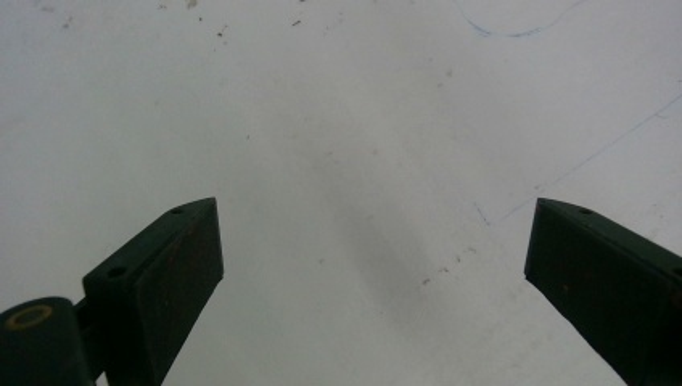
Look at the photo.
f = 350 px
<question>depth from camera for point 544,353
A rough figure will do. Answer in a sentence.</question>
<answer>The z-distance from the camera to point 544,353 is 19 centimetres.</answer>
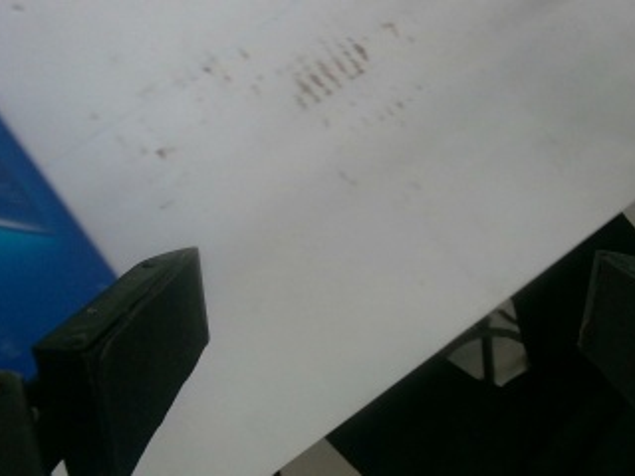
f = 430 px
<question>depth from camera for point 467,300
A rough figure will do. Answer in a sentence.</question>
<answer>The z-distance from the camera to point 467,300 is 35 centimetres.</answer>
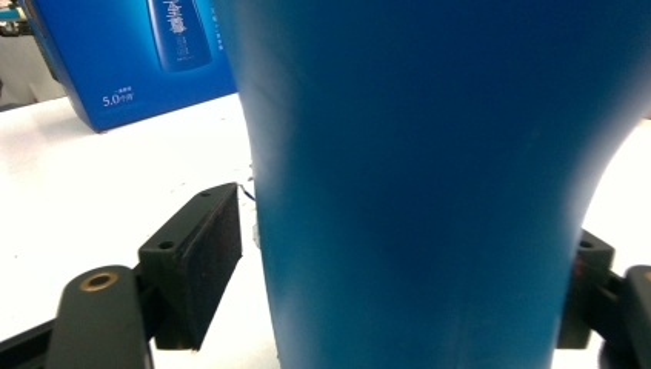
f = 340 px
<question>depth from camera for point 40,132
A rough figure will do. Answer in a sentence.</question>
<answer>The z-distance from the camera to point 40,132 is 40 centimetres.</answer>
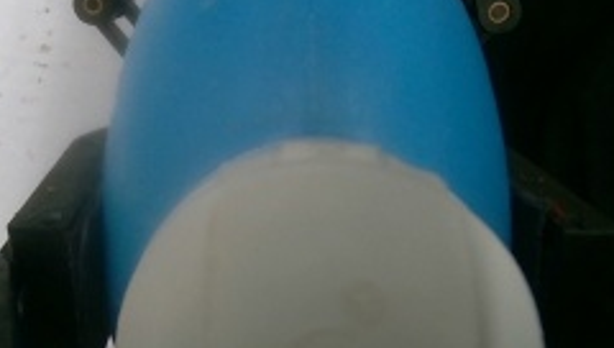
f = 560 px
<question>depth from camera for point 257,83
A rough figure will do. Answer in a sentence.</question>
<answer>The z-distance from the camera to point 257,83 is 7 centimetres.</answer>
